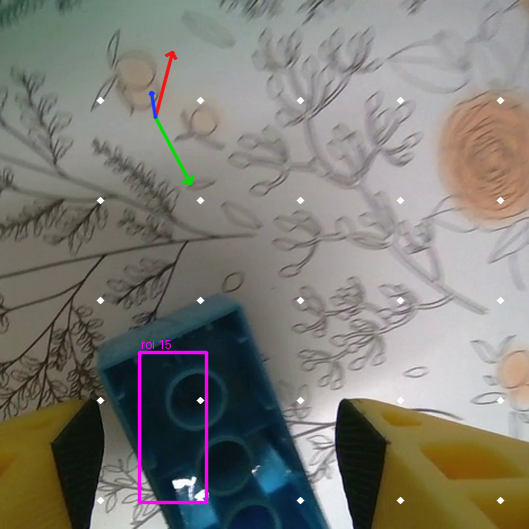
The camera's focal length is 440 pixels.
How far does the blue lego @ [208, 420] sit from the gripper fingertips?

About 3 millimeters

